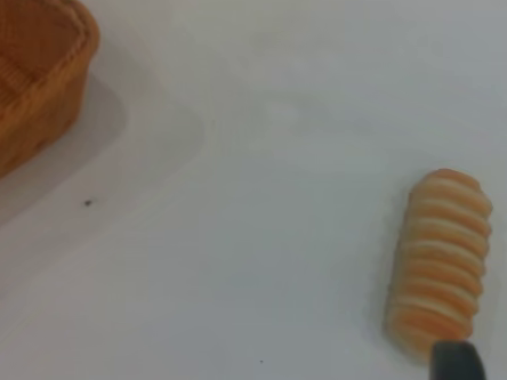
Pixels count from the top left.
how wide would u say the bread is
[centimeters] About 5.9 cm.
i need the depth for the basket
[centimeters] About 51.3 cm.
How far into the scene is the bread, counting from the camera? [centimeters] About 46.5 cm.
